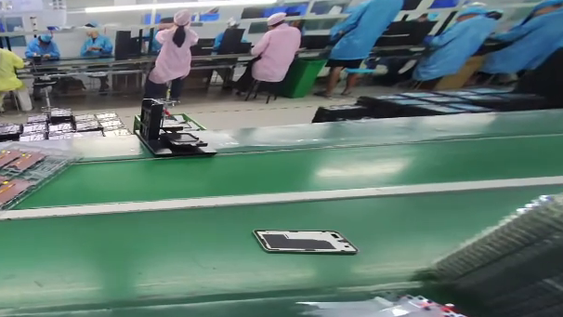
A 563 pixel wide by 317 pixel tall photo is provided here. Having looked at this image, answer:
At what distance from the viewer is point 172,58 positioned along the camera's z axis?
12.509ft

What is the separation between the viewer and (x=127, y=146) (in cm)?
99.9

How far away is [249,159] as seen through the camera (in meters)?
1.07

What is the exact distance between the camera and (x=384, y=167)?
1.28m

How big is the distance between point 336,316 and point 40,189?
26.22 inches

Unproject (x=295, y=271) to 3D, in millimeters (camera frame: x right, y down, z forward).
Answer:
(41, 254, 587)

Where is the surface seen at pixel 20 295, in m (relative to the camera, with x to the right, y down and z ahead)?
(-0.339, 0.268, 0.306)

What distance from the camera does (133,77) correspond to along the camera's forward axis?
4783mm

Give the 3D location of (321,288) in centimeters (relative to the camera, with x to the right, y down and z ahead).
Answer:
(7.6, 27.7, 56.8)

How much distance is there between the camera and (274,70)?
4.74 metres

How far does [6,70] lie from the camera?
2647 millimetres

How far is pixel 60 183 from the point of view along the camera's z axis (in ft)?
2.16

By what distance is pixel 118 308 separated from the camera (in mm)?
360
